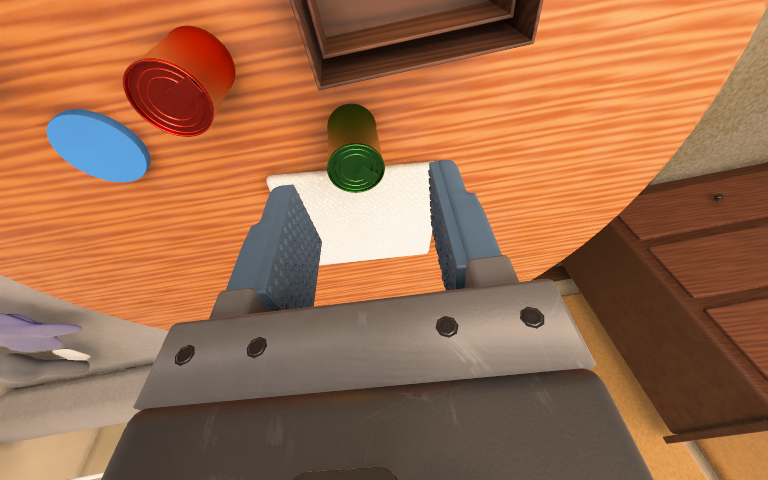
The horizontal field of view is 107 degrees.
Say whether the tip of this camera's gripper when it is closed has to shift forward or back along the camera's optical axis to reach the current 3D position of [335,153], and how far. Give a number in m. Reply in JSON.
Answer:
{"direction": "forward", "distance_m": 0.156}

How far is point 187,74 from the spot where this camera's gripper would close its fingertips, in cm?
20.2

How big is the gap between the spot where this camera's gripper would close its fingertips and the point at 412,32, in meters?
0.203

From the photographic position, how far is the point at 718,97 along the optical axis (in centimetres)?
128.3

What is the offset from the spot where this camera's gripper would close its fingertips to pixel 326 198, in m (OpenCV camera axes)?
(-0.078, -0.046, 0.291)

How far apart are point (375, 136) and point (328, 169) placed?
0.066 meters

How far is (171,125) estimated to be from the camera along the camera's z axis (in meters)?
0.250

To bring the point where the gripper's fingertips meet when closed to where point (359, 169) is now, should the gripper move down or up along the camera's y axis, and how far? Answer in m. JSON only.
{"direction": "up", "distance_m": 0.060}

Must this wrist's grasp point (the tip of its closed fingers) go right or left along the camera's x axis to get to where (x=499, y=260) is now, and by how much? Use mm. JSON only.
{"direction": "right", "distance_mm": 38}

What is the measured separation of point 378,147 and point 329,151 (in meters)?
0.052

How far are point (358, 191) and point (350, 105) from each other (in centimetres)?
10.4

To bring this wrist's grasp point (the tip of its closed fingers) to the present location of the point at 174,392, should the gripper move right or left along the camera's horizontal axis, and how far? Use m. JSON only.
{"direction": "left", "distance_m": 0.038}

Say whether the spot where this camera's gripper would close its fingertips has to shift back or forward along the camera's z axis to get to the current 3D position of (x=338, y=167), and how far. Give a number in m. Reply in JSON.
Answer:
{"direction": "forward", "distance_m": 0.173}

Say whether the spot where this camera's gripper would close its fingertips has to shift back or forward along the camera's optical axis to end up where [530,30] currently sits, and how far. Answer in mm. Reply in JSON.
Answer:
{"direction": "forward", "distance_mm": 98}

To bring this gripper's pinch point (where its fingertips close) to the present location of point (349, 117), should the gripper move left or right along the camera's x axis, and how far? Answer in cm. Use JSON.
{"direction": "left", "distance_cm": 3.2}

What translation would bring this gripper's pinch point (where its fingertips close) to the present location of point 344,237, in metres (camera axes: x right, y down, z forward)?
(-0.061, 0.011, 0.361)

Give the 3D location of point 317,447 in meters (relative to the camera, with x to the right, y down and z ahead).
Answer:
(-0.012, 0.037, 0.050)

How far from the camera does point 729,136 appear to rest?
1463 mm

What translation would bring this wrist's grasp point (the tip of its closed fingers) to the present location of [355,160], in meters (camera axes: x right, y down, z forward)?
(-0.023, -0.068, 0.169)

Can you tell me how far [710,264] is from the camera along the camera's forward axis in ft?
4.240
